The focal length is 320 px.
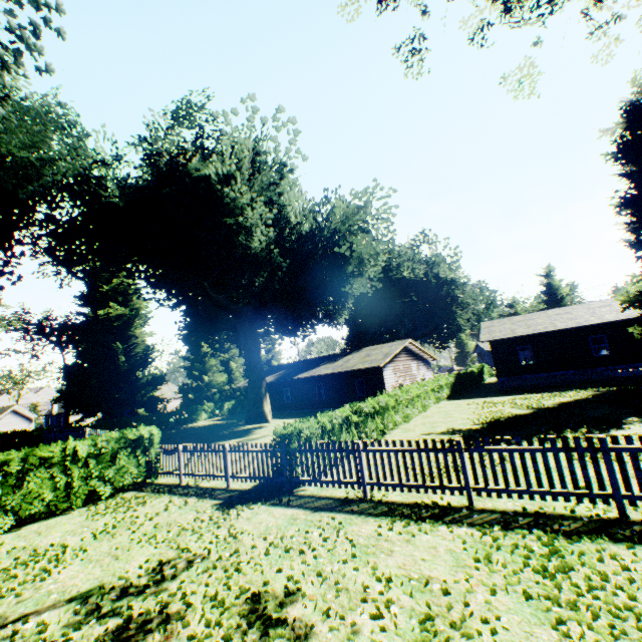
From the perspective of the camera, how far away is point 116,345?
126 feet

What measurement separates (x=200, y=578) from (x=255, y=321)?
24.7 metres

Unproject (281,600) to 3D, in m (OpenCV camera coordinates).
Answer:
(-0.58, 4.12, 4.73)

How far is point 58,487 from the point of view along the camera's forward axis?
35.8 feet

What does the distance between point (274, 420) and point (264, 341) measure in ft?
36.7

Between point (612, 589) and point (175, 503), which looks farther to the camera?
point (175, 503)

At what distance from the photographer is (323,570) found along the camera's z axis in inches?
210

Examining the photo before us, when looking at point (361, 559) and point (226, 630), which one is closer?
point (226, 630)

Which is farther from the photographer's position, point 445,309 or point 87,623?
point 445,309

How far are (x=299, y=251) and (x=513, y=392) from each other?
67.3 ft

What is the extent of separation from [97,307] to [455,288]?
4812 centimetres

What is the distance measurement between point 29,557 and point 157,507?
2906mm

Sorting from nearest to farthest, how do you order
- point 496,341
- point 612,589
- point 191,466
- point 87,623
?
point 612,589 < point 87,623 < point 191,466 < point 496,341

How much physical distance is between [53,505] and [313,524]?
31.4 feet

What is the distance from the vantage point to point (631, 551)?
470 centimetres

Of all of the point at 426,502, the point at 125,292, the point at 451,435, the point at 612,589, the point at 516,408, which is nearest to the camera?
the point at 612,589

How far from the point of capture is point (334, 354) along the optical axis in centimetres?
3747

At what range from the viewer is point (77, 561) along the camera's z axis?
6.85 m

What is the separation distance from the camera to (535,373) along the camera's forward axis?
27.4 m

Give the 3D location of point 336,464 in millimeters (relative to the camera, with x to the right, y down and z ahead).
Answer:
(425, 3938, 8781)

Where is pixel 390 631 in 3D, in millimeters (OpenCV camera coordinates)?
(847, 3772, 3900)

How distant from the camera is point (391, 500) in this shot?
25.7 ft

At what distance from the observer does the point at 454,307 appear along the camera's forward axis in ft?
148
